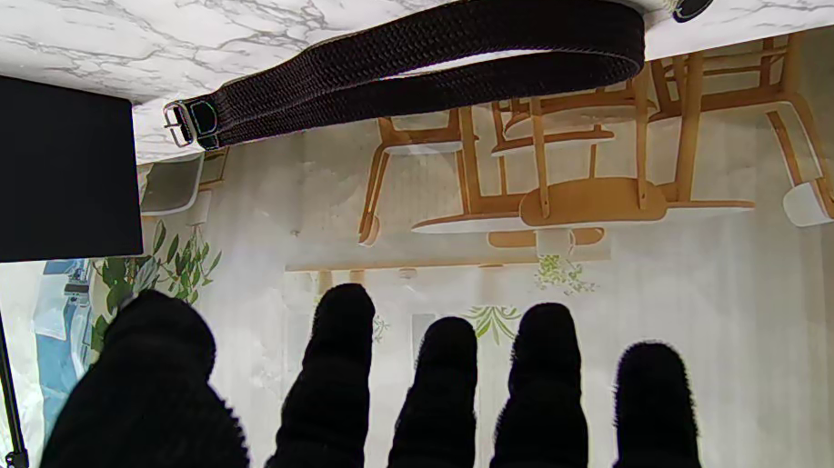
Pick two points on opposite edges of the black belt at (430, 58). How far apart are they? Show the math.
True size ≈ 37.1 cm
Endpoints: (200, 95), (643, 24)
Apparent size = √((643 − 200)² + (95 − 24)²) = 449 px
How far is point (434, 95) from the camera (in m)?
0.405
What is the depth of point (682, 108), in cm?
60.9
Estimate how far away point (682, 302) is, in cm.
60.3
